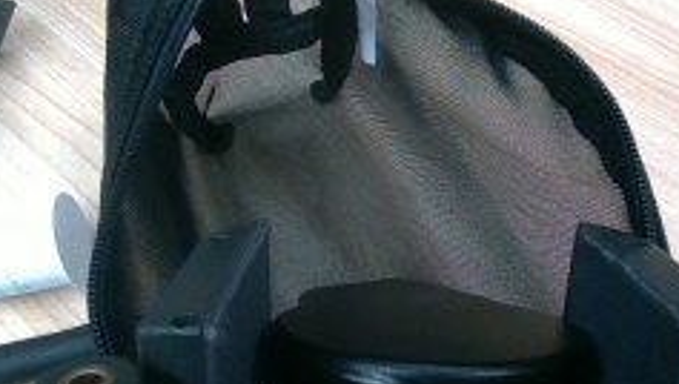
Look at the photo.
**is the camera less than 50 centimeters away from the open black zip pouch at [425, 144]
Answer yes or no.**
Yes

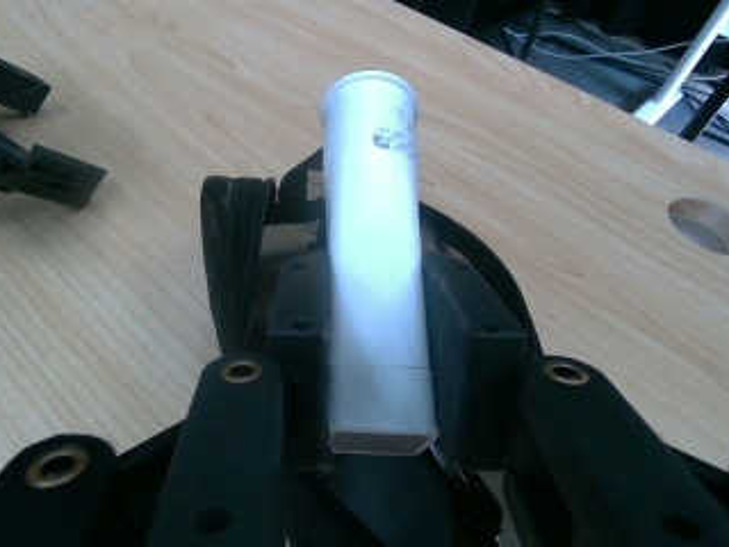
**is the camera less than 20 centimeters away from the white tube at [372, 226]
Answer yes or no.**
Yes

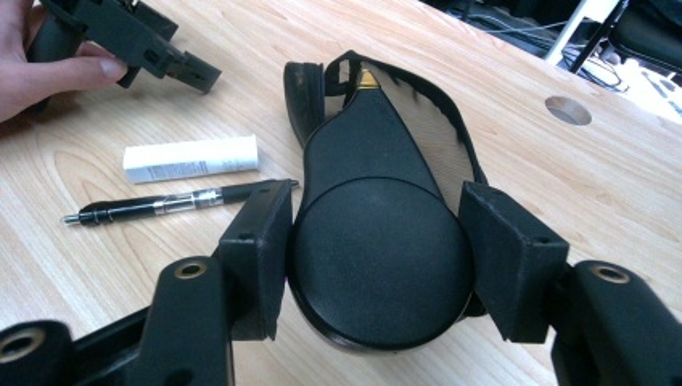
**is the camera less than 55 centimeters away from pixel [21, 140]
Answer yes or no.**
Yes

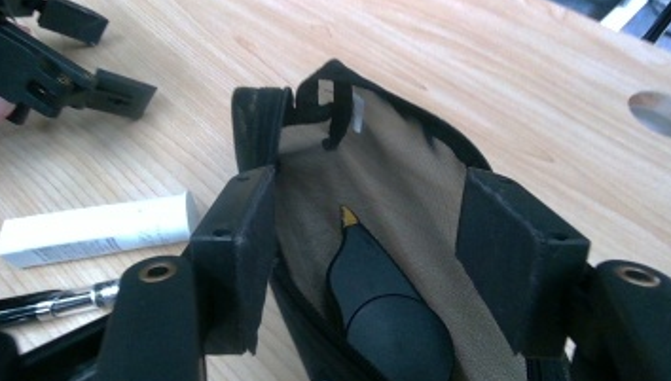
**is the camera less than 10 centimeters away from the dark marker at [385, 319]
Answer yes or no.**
No

